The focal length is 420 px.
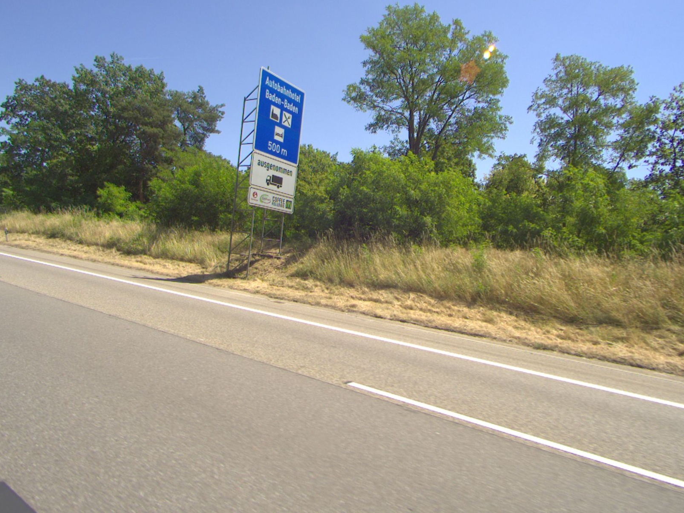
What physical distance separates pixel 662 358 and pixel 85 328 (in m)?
12.6

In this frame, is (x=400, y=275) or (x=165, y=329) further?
(x=400, y=275)

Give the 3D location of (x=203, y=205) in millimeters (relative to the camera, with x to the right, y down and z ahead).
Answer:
(-8419, -2982, 26164)

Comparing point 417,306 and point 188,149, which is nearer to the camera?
point 417,306

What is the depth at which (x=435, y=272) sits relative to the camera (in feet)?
51.2

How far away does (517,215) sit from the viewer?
18894 millimetres

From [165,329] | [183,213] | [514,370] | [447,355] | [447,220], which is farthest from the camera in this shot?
[183,213]

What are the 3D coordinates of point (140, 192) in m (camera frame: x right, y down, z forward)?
(-20.41, -6.24, 43.89)

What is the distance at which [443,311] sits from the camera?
45.6ft

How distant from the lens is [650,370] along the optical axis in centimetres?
966

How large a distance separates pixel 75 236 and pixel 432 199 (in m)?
25.6

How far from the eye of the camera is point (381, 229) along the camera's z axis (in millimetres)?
21368

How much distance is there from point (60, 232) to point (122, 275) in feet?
54.4

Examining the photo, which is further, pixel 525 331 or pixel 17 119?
pixel 17 119

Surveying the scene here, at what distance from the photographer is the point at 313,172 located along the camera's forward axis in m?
50.6

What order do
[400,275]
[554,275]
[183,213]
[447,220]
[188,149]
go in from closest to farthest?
[554,275]
[400,275]
[447,220]
[183,213]
[188,149]

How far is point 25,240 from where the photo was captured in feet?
106

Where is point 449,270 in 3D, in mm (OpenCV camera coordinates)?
(4052, 500, 15673)

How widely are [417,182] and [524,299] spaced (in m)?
8.30

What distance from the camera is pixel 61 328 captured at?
6803mm

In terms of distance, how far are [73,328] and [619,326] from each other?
43.2 ft

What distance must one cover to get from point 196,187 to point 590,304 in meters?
22.7

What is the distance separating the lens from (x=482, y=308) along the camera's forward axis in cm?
1385
